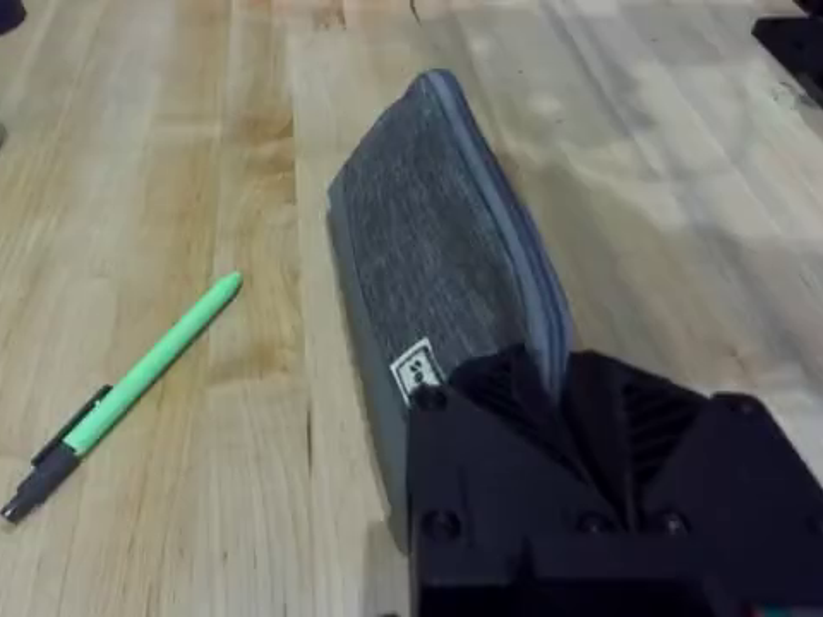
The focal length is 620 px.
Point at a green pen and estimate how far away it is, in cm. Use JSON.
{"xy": [55, 461], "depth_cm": 25.1}
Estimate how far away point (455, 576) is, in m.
0.10
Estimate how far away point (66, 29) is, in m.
0.48
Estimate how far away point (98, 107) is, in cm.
41.7
